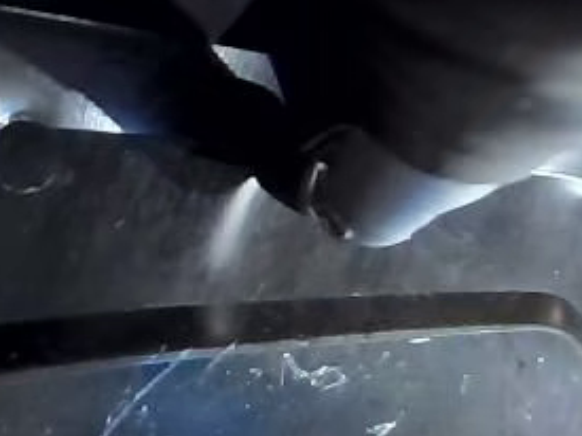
### Report the depth value at point (494, 98).
(1) 42 millimetres (2) 25 millimetres (3) 73 millimetres (4) 127 millimetres
3

### Estimate the distance between the camera and point (193, 369).
(1) 54 millimetres (2) 106 millimetres
2

### Looking at this photo, what's the depth of point (301, 219)?
(1) 43 millimetres (2) 74 millimetres (3) 214 millimetres (4) 126 millimetres
4

